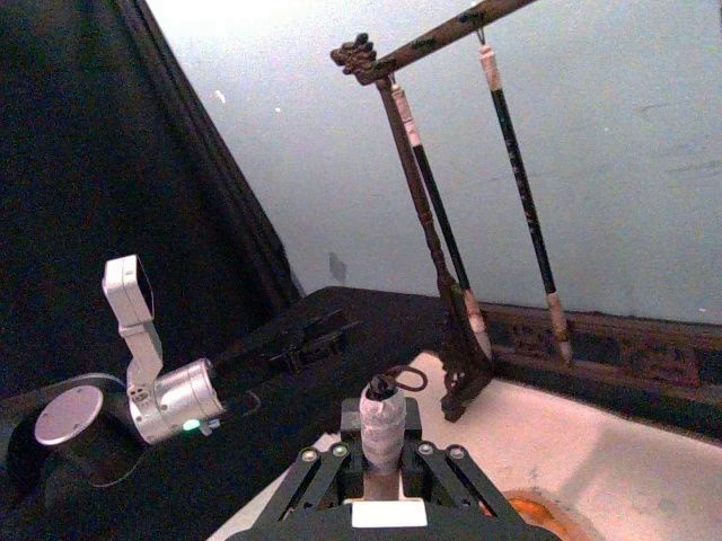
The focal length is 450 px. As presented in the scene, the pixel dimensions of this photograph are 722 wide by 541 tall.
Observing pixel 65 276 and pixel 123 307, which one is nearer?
pixel 123 307

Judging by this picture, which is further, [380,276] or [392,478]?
[380,276]

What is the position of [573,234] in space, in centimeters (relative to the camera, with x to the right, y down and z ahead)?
(24.3, -4.1, 49.9)

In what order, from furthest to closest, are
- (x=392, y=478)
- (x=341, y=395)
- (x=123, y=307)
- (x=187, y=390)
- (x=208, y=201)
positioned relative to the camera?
(x=208, y=201) > (x=341, y=395) > (x=187, y=390) > (x=123, y=307) > (x=392, y=478)

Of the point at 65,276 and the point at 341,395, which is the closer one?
the point at 341,395

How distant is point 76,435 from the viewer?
369 millimetres

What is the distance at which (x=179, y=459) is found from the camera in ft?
1.96

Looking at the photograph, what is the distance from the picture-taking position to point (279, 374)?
428mm

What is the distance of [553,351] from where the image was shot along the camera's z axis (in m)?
0.38

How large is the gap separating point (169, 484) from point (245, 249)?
0.56 meters

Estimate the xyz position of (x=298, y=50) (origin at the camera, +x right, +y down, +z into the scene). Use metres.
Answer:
(-0.091, -0.335, 0.669)

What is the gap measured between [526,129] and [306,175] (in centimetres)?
45.3

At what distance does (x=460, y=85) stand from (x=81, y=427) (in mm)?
509

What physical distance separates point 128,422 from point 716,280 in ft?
1.84

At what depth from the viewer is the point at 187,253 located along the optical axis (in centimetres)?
96.2

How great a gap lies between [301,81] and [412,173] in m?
0.40

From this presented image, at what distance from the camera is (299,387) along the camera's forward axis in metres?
0.64

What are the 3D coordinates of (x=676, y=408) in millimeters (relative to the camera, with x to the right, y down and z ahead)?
(259, 112, 359)

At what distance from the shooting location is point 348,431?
0.14m

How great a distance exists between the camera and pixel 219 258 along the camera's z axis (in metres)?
1.00

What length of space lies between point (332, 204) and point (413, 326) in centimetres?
29.1

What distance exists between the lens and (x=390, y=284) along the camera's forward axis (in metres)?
0.82

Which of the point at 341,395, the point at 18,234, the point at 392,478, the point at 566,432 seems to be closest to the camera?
the point at 392,478
